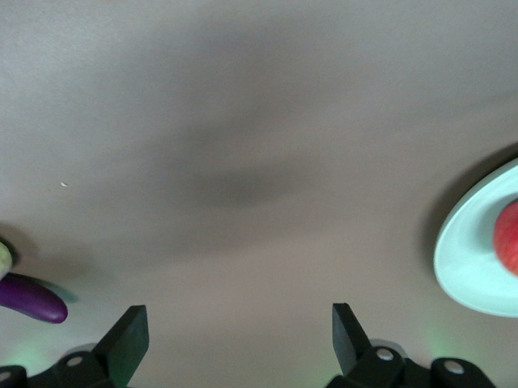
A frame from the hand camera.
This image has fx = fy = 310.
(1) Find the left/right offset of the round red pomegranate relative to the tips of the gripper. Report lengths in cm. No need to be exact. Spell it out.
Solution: twenty-three centimetres to the right
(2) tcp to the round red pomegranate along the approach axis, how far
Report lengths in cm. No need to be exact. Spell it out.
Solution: eleven centimetres
